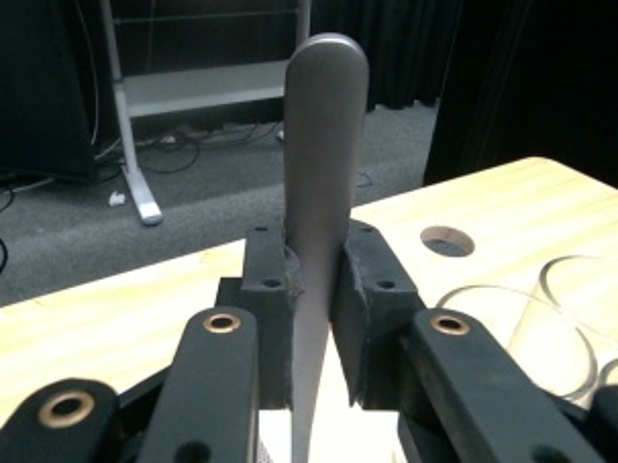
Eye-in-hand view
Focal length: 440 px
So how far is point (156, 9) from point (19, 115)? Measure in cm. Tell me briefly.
Point (19, 115) lies at a distance from point (156, 9) of about 61 cm.
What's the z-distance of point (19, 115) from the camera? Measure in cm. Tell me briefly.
The estimated depth of point (19, 115) from the camera is 132 cm.
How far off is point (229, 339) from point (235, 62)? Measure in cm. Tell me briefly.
Point (235, 62) and point (229, 339) are 186 cm apart.
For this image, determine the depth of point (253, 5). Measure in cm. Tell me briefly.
The distance from the camera to point (253, 5) is 168 cm.
